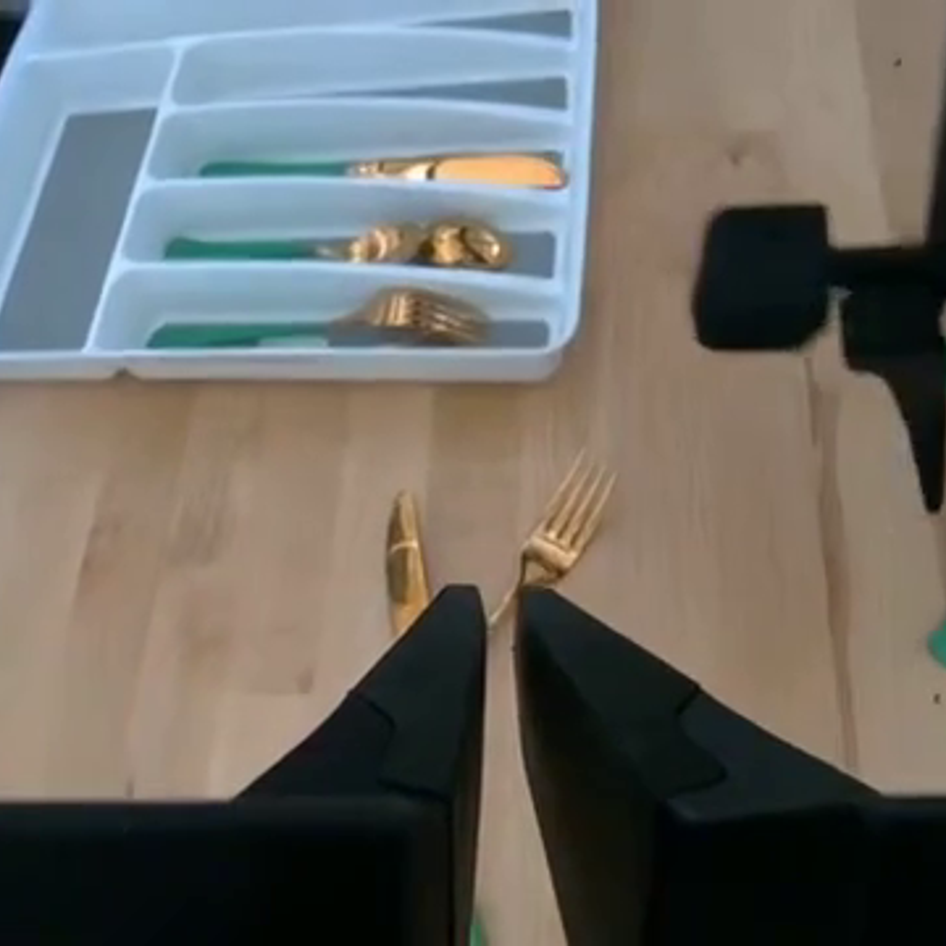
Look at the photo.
As a shutter curtain closes across the frame starting from the left, which is hidden last, the fork at (566, 526) or the knife at (403, 555)?
A) the knife
B) the fork
=> B) the fork
If the knife at (403, 555) were spun around to face directly toward the fork at (566, 526), which side of the picture would it be facing, left or right?
A) left
B) right
=> B) right
